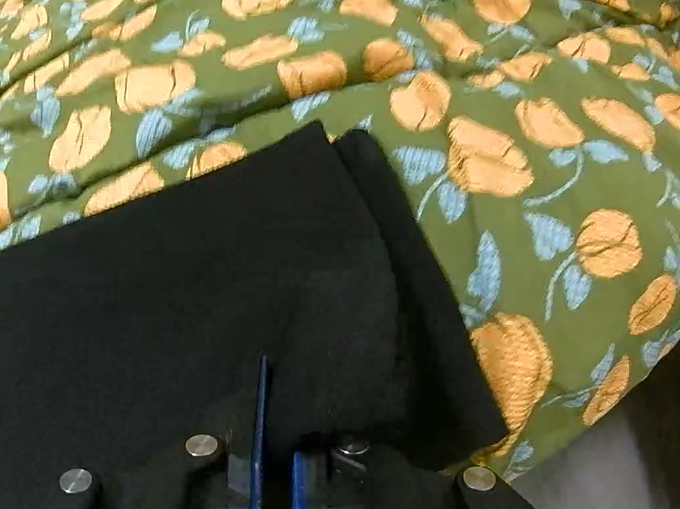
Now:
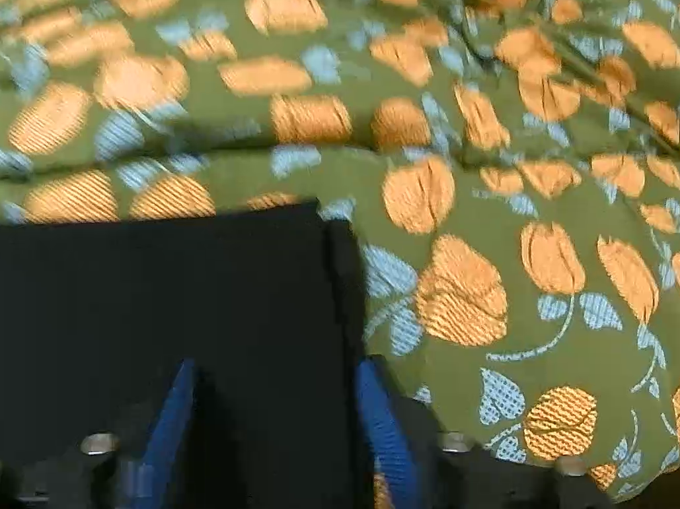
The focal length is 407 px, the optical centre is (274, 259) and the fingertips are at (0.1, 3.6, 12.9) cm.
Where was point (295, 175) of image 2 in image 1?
[311, 114]
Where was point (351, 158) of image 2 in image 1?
[355, 91]
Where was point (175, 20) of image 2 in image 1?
[162, 32]
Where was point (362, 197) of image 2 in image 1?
[375, 116]
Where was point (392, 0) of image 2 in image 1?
out of view
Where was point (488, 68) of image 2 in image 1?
out of view
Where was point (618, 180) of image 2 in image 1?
[586, 53]
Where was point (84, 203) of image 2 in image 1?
[136, 191]
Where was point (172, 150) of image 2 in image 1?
[203, 128]
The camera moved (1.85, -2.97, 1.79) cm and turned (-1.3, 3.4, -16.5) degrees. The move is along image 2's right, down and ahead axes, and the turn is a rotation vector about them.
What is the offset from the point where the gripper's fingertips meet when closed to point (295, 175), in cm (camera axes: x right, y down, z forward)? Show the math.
Same point in image 1: (311, 114)
Lens distortion: too large to triangulate
Depth ≈ 16.0 cm
Right of the camera = (x − centre x) × depth ÷ focal length = (295 − 274) × 16.0 ÷ 407 = 0.8 cm
Down from the camera = (y − centre y) × depth ÷ focal length = (175 − 259) × 16.0 ÷ 407 = -3.3 cm
From the fingertips = (right, down, depth) − fingertips = (0.8, -3.3, 16.0) − (0.1, 3.6, 12.9) = (0.7, -6.9, 3.1) cm
Is that point where the fingertips would close? no
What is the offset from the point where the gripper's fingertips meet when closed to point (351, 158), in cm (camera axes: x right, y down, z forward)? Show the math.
Same point in image 1: (355, 91)
Lens distortion: too large to triangulate
Depth ≈ 16.3 cm
Right of the camera ≈ 3.2 cm
Down from the camera ≈ -4.2 cm
From the fingertips = (right, down, depth) − fingertips = (3.2, -4.2, 16.3) − (0.1, 3.6, 12.9) = (3.1, -7.8, 3.4) cm
Is that point where the fingertips would close? no
